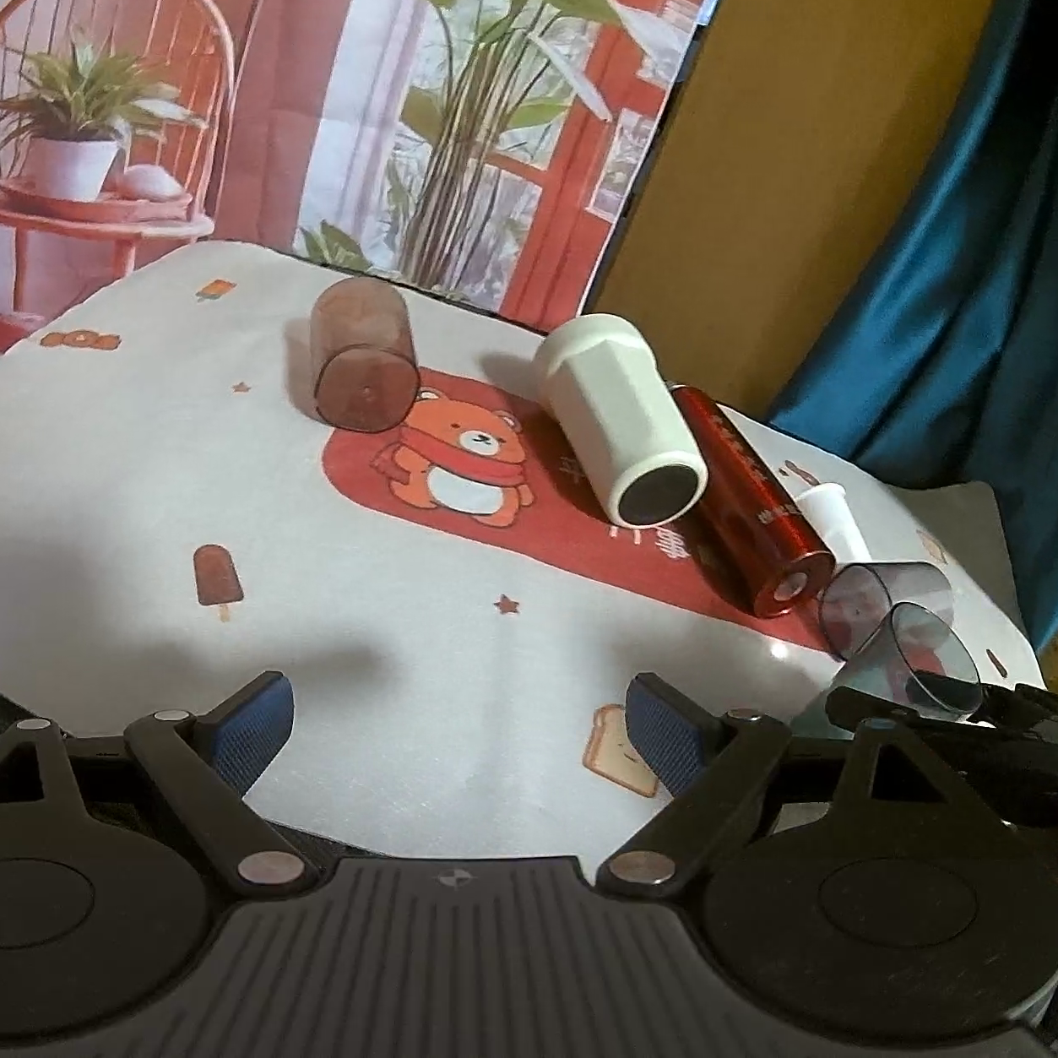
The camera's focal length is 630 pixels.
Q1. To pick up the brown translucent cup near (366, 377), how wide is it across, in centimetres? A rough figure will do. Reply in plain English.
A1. Edge to edge, the brown translucent cup near (366, 377) spans 6 centimetres.

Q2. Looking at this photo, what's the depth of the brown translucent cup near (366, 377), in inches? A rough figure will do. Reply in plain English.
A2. In this image, the depth of the brown translucent cup near (366, 377) is roughly 14 inches.

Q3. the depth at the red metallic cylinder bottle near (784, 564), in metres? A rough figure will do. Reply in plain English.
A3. The red metallic cylinder bottle near (784, 564) lies at roughly 0.34 metres from the camera.

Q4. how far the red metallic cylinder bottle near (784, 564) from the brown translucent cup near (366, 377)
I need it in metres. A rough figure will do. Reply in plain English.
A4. distance from the red metallic cylinder bottle near (784, 564) to the brown translucent cup near (366, 377) is roughly 0.27 metres

